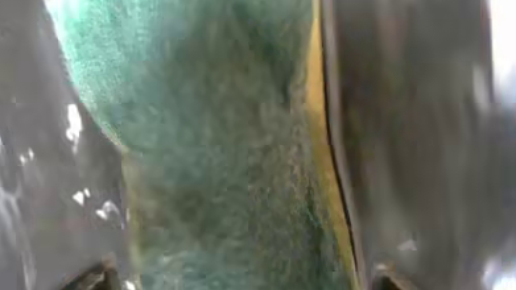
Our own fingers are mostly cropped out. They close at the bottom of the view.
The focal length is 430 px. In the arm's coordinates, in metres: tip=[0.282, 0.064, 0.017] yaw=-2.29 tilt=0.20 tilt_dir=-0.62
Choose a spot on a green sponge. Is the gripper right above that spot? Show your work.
Green sponge: at (209, 156)
Spot straight below the gripper: (246, 231)
Gap right in the picture ≈ -0.007 m
Gap up in the picture ≈ 0.028 m
Picture right, in the arm's axes = (cos(yaw), sin(yaw)) = (cos(-2.29), sin(-2.29)) = (-0.659, -0.752)
Picture up, in the arm's axes = (-sin(yaw), cos(yaw)) = (0.752, -0.659)
Move = gap right * picture right + gap up * picture up = -0.007 * (-0.659, -0.752) + 0.028 * (0.752, -0.659) = (0.026, -0.013) m
New position = tip + move = (0.282, 0.064) + (0.026, -0.013) = (0.308, 0.051) m
Distance to move = sqrt(0.026^2 + (-0.013)^2) = 0.029 m
Lined up (within 0.02 m)? 0.029 >= 0.02, so no
